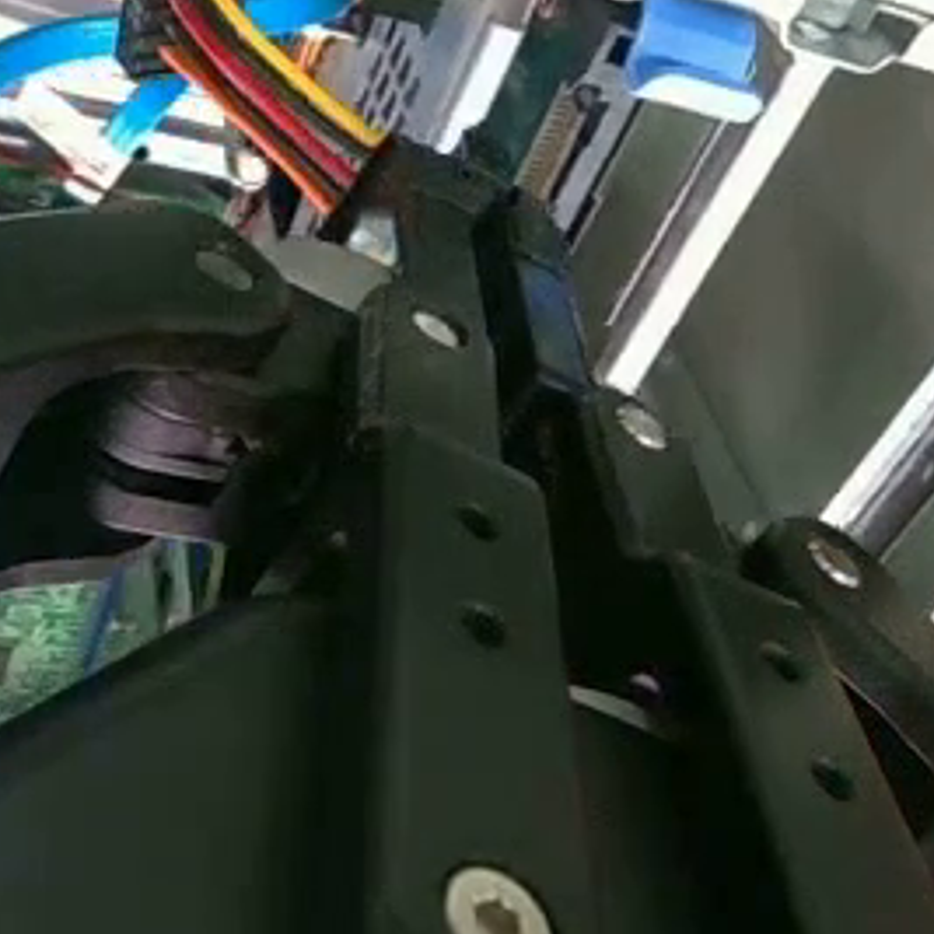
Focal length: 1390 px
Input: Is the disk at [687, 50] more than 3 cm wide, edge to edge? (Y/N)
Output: N
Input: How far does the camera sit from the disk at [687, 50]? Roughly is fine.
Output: Approx. 7 in
